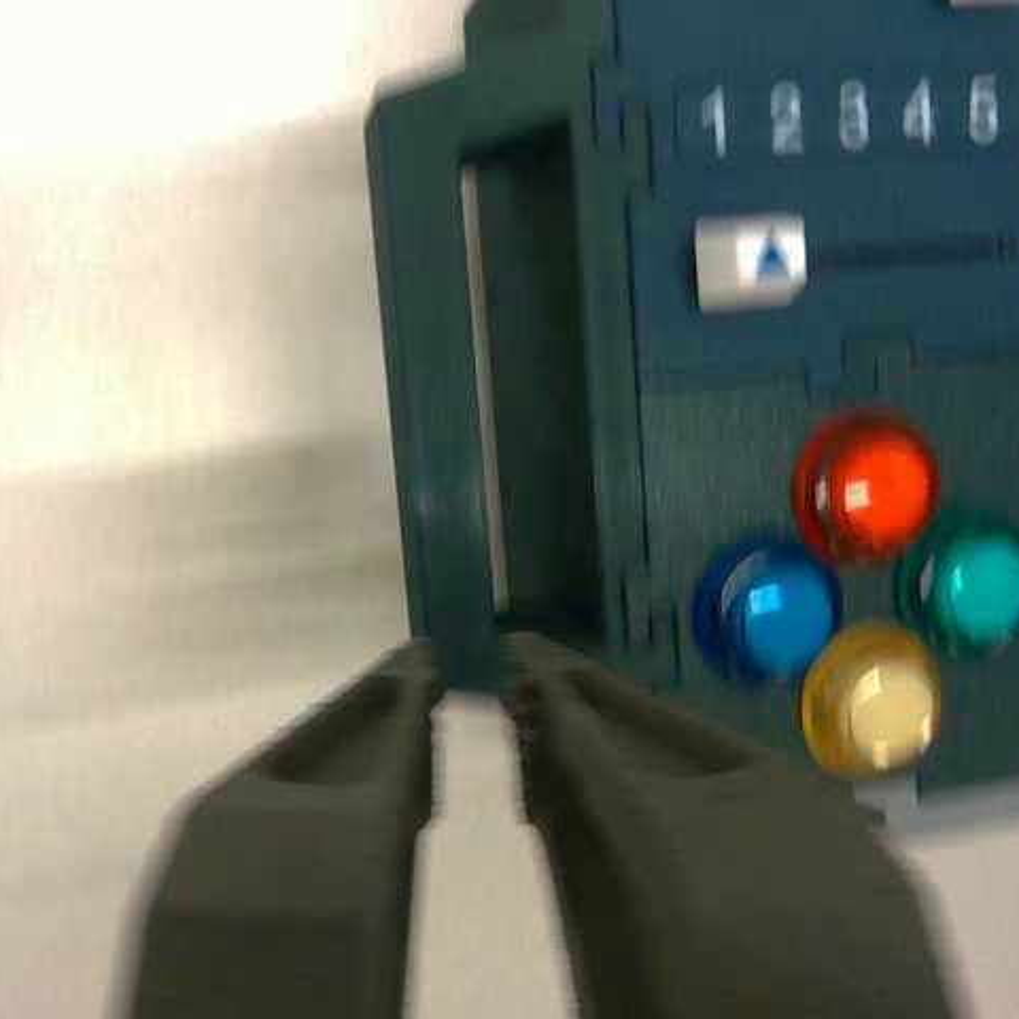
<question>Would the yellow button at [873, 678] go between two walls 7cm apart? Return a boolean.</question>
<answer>true</answer>
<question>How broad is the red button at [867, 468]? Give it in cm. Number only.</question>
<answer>2.9</answer>
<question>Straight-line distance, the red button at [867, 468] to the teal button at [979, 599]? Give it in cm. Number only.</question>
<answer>4.0</answer>
